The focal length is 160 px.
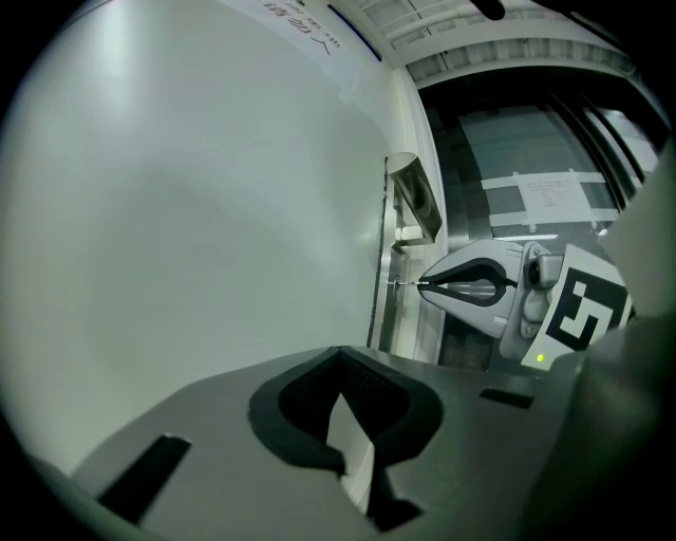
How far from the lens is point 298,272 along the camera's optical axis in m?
0.11

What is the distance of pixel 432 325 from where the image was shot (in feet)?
0.83

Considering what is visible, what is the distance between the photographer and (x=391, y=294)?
19.2 centimetres

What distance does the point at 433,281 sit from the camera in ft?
0.53

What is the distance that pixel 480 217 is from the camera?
1.592 feet

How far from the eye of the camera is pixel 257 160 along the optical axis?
0.09m

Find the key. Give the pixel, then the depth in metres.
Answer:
(398, 283), 0.204 metres

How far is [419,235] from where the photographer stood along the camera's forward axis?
0.18 m

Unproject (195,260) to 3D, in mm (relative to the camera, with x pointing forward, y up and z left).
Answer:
(64, 5, 72)

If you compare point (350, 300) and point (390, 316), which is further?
point (390, 316)

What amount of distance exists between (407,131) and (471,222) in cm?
40.9

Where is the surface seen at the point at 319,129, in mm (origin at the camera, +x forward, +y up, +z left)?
(123, 134, 19)

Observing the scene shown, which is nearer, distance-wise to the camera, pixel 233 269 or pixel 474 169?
pixel 233 269

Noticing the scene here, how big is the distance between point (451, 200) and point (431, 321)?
484 millimetres

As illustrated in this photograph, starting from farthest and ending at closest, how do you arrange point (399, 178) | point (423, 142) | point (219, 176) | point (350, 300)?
1. point (423, 142)
2. point (350, 300)
3. point (399, 178)
4. point (219, 176)

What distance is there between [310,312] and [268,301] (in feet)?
0.11

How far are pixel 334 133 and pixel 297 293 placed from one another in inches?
6.44

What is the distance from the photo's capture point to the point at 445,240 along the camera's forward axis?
11.82 inches
